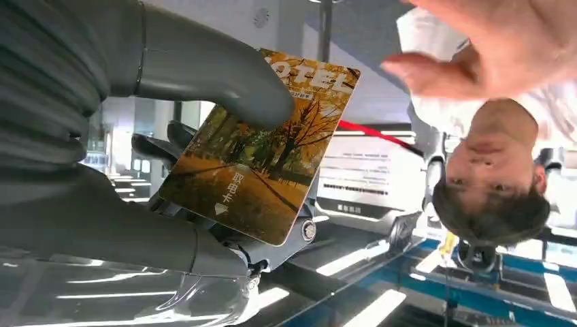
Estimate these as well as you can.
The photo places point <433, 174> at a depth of one hundred sixty-seven centimetres.
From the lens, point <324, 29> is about one hundred eighty-four centimetres away.
